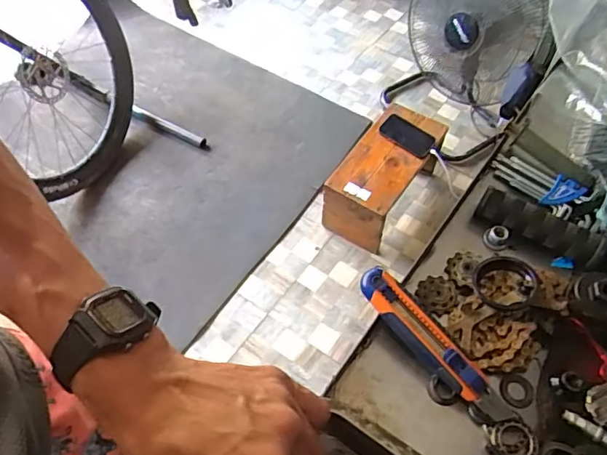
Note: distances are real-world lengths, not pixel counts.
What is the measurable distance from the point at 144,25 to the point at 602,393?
7.235 ft

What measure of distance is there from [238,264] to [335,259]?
1.008ft

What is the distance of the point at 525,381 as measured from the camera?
0.47 m

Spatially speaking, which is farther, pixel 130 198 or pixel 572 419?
pixel 130 198

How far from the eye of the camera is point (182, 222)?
1.66m

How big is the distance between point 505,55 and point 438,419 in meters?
1.68

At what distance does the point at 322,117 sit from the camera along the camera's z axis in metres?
1.97

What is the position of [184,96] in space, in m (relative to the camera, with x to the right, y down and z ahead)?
(-0.472, -0.521, 2.047)

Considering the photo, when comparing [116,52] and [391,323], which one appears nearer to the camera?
[391,323]

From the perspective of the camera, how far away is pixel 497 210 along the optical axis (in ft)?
1.79

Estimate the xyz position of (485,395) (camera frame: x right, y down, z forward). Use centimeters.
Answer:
(15.6, 14.3, 44.1)

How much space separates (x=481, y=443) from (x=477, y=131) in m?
1.61

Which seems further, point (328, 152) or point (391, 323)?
point (328, 152)

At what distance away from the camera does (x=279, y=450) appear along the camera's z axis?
26.8 cm

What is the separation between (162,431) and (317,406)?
0.10m

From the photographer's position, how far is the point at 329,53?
2.11 metres

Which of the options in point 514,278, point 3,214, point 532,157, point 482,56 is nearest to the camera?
point 3,214

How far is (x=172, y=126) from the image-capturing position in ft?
6.30

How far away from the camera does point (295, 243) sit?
63.40 inches

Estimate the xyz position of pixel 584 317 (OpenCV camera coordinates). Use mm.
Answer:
(267, 86, 489)

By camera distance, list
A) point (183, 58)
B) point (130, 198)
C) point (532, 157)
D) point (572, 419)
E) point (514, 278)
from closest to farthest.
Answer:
point (572, 419) < point (514, 278) < point (532, 157) < point (130, 198) < point (183, 58)

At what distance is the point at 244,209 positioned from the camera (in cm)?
172.7

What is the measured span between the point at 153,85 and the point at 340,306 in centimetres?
119.9
